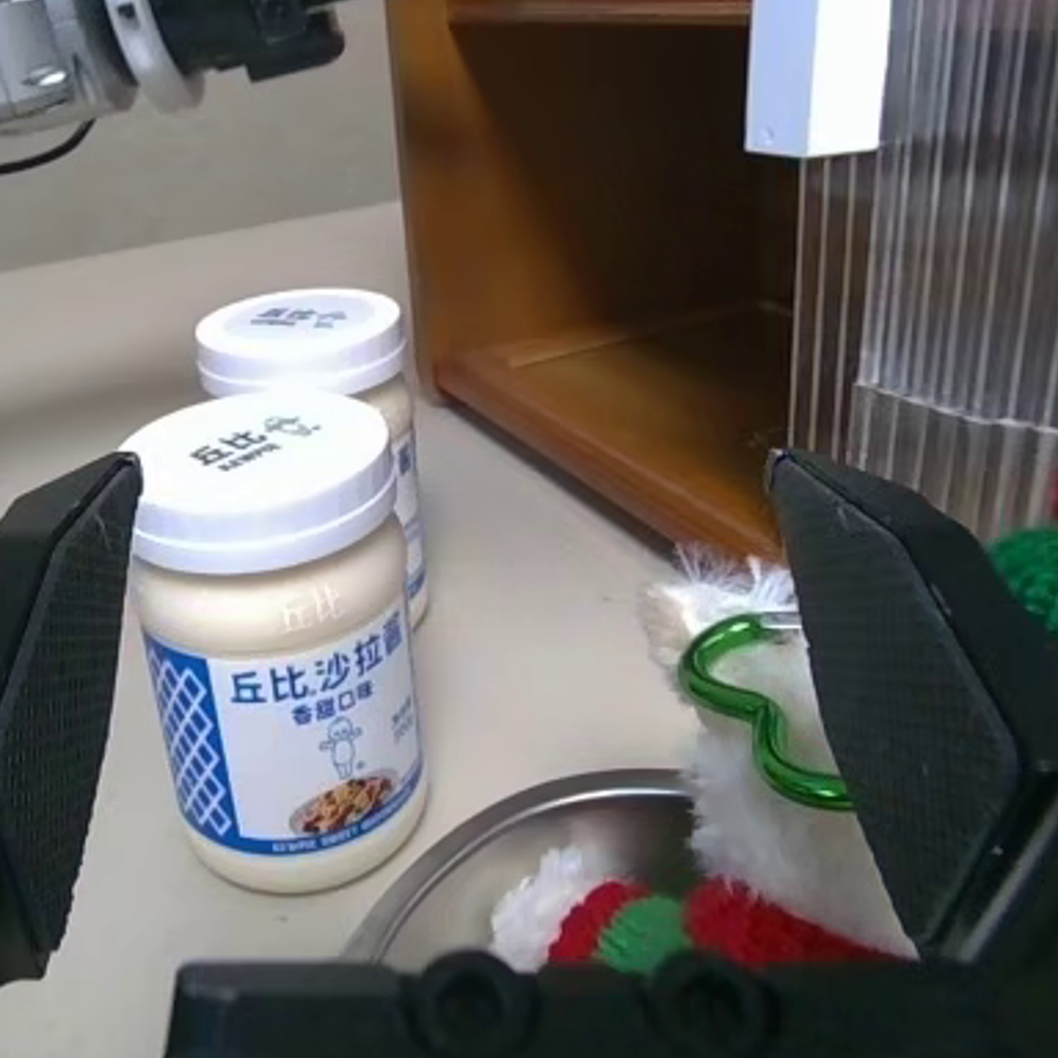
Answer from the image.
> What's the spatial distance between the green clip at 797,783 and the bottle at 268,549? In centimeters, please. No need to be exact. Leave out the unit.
10
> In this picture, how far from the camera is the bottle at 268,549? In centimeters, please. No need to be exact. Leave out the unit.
21
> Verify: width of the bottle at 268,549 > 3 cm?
Yes
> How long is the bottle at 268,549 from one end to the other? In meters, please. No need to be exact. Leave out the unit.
0.11
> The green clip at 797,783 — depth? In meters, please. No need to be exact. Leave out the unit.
0.13
